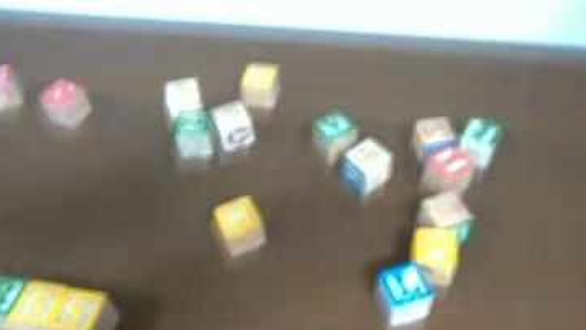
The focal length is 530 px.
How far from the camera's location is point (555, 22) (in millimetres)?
575

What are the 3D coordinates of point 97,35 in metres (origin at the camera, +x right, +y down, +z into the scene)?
(-0.233, -0.156, 0.666)

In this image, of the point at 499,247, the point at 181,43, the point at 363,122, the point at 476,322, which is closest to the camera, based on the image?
the point at 476,322

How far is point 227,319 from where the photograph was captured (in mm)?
395

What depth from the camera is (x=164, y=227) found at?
1.504 feet

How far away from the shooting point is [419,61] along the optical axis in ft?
1.949

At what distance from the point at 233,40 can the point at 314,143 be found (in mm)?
206

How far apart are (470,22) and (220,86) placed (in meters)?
0.289

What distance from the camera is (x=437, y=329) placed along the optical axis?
14.84 inches

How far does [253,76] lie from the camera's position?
21.28 inches

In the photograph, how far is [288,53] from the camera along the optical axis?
0.619 meters

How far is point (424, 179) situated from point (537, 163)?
11.3 cm

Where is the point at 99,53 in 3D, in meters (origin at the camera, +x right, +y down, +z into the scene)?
(-0.223, -0.129, 0.641)

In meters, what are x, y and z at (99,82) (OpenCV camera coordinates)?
(-0.209, -0.089, 0.601)

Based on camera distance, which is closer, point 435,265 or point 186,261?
point 435,265

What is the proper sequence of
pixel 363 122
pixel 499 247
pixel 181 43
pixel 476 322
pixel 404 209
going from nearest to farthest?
pixel 476 322 < pixel 499 247 < pixel 404 209 < pixel 363 122 < pixel 181 43

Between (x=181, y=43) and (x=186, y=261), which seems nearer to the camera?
(x=186, y=261)

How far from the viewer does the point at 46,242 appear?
1.498 ft

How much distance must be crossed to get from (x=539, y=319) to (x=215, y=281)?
0.246 meters

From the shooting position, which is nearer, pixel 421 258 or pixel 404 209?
pixel 421 258

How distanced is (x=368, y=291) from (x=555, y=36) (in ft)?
1.269

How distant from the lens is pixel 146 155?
51.9 centimetres

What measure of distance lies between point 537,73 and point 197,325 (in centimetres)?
44.0
